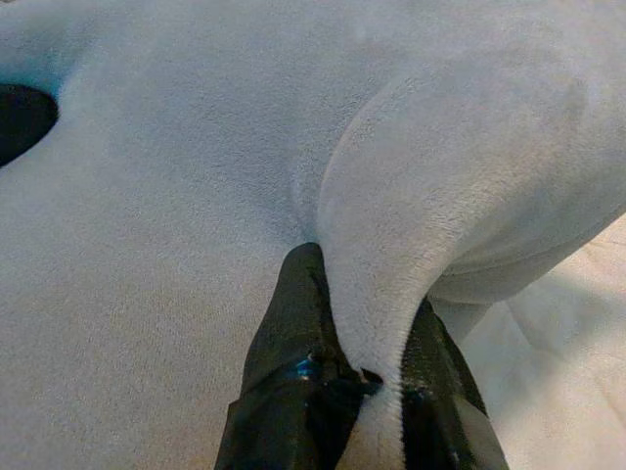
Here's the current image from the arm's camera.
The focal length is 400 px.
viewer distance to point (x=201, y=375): 89 millimeters
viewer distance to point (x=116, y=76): 128 millimeters
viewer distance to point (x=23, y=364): 92 millimeters
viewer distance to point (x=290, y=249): 102 millimeters
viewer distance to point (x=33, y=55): 131 millimeters
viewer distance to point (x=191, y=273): 102 millimeters
